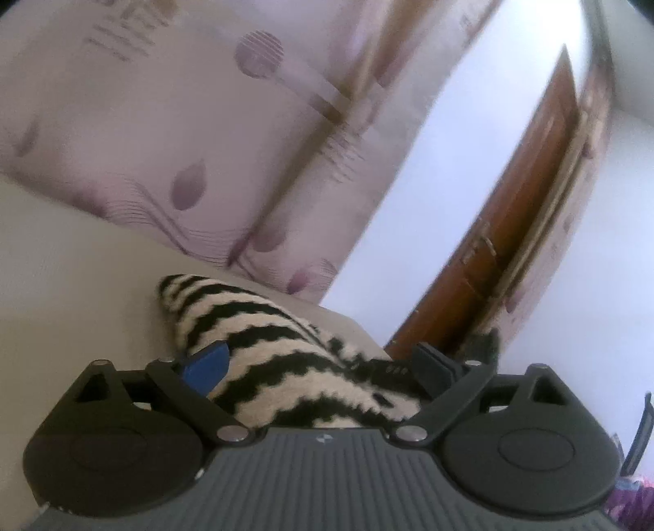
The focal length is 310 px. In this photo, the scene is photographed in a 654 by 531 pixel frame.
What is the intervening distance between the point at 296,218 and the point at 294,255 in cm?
8.9

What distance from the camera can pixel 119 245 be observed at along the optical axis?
0.34 metres

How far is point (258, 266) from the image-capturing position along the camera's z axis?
1.815 ft

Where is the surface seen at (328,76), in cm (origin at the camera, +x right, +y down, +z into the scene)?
(1.2, -33.5, 43.7)

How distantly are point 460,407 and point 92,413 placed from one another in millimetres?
95

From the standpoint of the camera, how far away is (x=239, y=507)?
0.04 meters

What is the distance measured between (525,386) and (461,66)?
0.82 m

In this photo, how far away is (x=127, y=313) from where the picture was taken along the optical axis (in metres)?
0.25

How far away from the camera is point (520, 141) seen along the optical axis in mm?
884

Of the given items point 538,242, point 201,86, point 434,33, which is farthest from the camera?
point 538,242

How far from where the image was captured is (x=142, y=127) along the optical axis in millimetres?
338

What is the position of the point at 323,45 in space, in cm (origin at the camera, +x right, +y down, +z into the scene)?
(0.4, -37.9, 40.0)

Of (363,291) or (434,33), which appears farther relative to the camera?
(363,291)

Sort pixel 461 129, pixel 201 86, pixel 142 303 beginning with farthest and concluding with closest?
pixel 461 129 → pixel 201 86 → pixel 142 303

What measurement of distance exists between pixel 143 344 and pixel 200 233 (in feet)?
0.96

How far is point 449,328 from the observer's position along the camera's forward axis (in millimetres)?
1239

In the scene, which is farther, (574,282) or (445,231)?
(574,282)

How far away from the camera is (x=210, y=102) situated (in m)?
0.38

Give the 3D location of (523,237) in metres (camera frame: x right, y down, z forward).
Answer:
(0.981, -0.180, 1.233)

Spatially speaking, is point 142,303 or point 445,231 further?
point 445,231

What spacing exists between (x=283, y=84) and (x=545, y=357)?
5.801 ft

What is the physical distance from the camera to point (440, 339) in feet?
4.05

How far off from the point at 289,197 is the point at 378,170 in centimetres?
21.0
